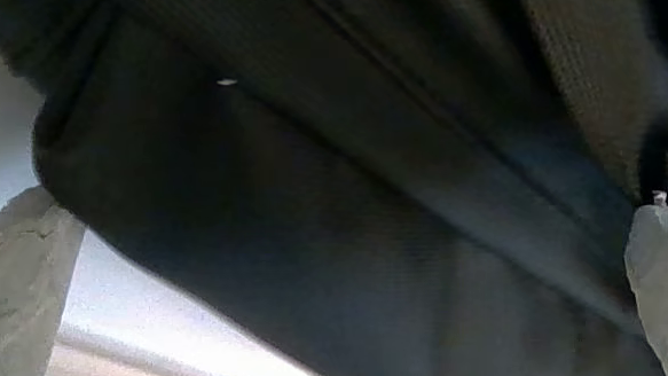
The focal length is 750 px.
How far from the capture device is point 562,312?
16.0 centimetres

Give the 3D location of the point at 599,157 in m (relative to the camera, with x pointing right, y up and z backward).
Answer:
(0.048, 0.005, -0.139)

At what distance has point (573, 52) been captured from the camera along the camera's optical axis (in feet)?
0.414

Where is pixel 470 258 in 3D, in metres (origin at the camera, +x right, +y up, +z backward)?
(0.026, -0.014, -0.144)

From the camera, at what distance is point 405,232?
138 mm

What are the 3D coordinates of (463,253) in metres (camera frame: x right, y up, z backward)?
(0.024, -0.013, -0.144)

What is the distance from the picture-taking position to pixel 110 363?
200mm

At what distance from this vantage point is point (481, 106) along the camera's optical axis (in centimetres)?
12.7

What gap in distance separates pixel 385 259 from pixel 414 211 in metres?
0.010

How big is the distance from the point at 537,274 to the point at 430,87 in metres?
0.051

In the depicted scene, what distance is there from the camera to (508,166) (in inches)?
5.30

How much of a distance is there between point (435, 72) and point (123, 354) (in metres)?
0.128

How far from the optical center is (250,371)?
0.233 m

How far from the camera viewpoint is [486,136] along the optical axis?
0.131m

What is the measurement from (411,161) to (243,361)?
12.3 cm

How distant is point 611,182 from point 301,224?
59mm

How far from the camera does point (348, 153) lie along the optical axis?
129 mm
